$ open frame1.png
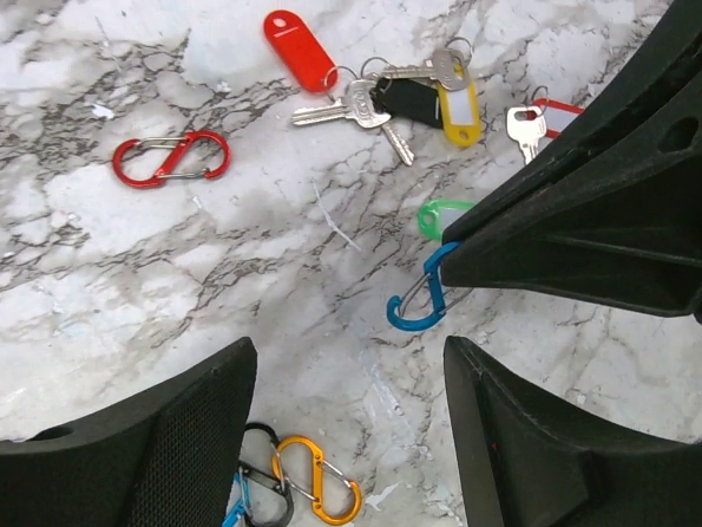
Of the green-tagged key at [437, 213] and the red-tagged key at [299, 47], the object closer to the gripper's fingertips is the green-tagged key.
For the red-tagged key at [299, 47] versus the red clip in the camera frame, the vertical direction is up.
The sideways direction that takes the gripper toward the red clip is left.
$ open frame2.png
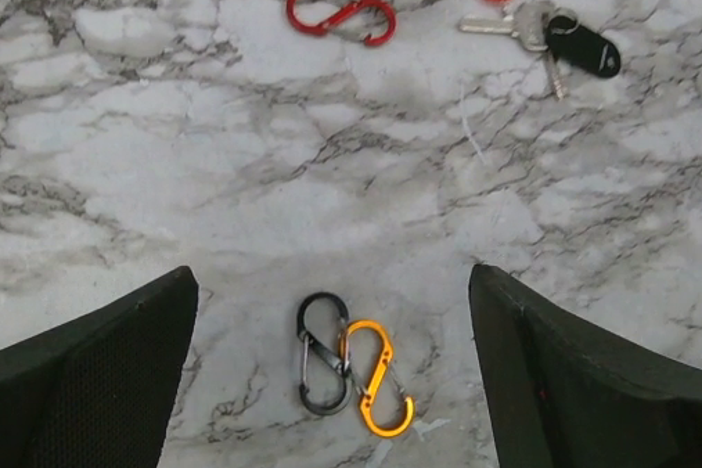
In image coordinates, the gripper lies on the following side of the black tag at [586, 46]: left.
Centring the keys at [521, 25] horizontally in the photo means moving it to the left.
